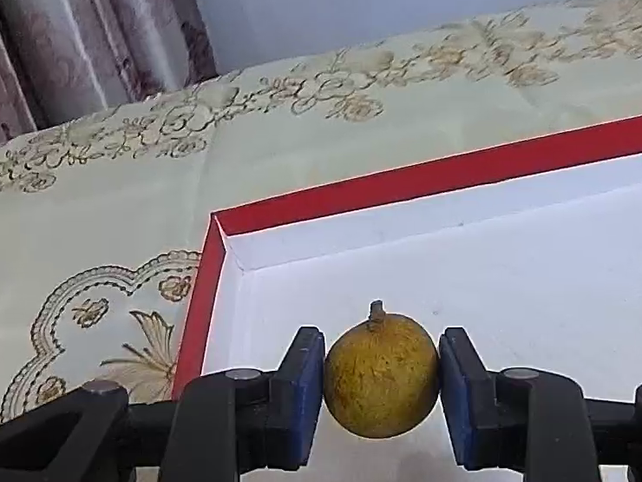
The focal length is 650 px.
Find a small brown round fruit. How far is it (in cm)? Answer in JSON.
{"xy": [383, 364], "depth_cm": 13.5}
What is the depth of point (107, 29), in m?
0.877
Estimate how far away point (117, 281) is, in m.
0.322
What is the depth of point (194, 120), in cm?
46.8
